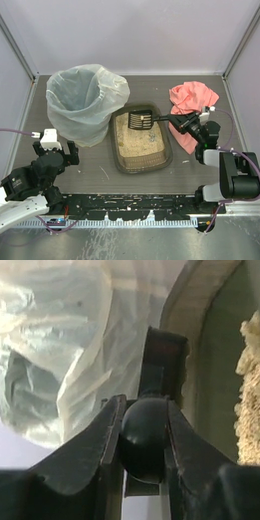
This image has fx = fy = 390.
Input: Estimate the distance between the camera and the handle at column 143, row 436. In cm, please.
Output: 10.7
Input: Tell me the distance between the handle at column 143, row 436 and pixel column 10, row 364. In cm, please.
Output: 33.0
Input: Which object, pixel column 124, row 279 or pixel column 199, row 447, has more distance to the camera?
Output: pixel column 124, row 279
